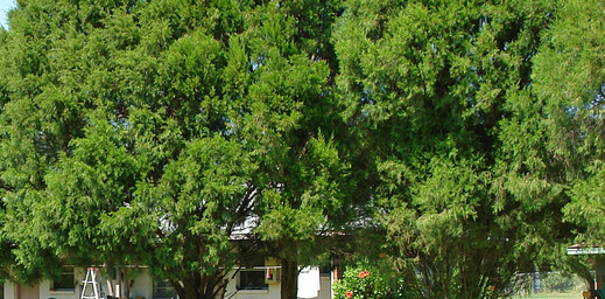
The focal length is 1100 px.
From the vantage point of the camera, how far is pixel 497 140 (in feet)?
44.4

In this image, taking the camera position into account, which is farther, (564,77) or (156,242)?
(156,242)

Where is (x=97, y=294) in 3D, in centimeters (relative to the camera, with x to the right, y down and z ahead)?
(-550, 390, 2910)

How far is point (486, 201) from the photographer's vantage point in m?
13.8

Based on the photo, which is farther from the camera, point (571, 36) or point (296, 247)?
point (296, 247)

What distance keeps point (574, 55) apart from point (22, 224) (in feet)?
23.9

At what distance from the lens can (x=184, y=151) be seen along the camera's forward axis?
13.9 metres

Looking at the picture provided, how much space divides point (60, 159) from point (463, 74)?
525cm

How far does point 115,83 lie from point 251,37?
1889 millimetres

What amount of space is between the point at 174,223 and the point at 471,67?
4.17 m

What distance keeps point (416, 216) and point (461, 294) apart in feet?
6.21

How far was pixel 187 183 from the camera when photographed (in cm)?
1367

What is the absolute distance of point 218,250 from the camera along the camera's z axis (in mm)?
13965

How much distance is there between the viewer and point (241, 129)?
13.9 meters

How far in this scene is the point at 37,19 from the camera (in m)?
15.4

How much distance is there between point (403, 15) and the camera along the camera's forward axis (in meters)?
13.2

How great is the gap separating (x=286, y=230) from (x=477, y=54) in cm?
313

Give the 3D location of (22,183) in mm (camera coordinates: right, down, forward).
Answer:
(-3795, 468, 14621)

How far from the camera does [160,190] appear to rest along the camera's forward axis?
1366cm

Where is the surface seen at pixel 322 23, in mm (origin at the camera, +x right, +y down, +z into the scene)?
(252, -1668, 14766)
